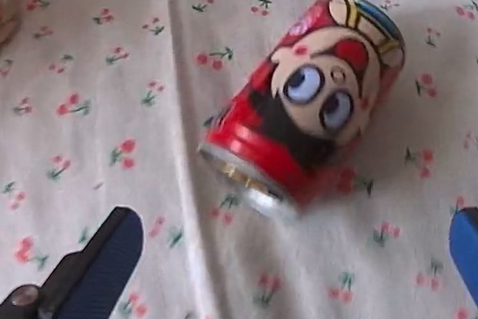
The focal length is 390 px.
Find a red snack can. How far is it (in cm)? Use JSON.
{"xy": [284, 137], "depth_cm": 12.9}
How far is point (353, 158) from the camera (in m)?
0.180
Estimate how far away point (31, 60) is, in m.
0.184
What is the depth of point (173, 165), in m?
0.166
